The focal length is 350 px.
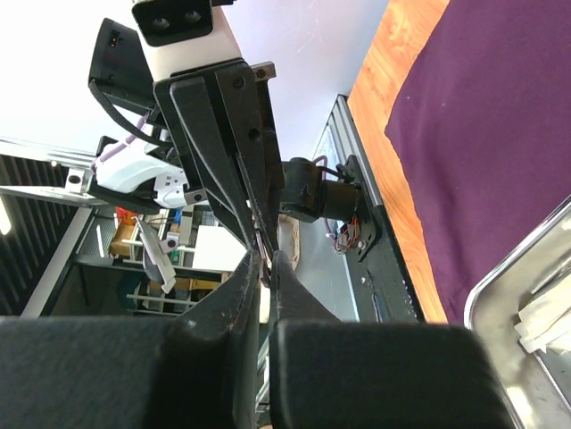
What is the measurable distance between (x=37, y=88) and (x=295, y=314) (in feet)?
2.878

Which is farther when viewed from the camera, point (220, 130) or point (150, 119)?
point (150, 119)

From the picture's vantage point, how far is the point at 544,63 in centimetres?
27.2

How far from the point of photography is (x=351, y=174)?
1.985ft

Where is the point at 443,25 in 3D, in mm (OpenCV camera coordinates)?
(192, -222, 409)

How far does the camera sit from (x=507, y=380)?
22.7 centimetres

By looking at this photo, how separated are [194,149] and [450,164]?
0.270 meters

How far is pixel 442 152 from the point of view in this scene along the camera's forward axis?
14.81 inches

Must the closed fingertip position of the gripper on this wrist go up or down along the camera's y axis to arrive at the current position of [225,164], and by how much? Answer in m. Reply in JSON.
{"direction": "up", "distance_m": 0.049}

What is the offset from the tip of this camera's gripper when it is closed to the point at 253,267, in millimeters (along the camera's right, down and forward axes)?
(-3, -1, -31)

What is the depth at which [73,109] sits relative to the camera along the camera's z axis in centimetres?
76.3

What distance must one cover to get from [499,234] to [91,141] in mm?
857

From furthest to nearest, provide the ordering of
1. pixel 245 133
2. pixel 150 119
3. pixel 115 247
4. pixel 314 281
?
pixel 115 247 → pixel 314 281 → pixel 150 119 → pixel 245 133

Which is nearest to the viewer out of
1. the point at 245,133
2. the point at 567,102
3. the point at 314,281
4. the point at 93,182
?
the point at 245,133

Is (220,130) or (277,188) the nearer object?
(220,130)

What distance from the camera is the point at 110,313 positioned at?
14.217 ft

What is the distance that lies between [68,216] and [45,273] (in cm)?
66.9

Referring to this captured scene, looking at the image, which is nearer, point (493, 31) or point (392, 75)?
point (493, 31)

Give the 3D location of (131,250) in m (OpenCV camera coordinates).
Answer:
(-1.783, 0.453, 4.076)

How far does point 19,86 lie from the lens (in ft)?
2.358

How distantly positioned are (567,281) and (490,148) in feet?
0.444

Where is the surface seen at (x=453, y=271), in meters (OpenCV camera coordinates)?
(0.158, 0.055, 0.319)

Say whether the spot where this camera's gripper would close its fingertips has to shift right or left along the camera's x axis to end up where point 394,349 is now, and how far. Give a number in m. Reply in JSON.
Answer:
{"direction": "right", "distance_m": 0.017}

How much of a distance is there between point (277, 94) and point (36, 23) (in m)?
0.472

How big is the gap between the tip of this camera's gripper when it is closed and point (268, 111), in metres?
0.120

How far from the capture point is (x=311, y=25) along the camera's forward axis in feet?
2.189

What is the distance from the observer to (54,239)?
12.411 ft
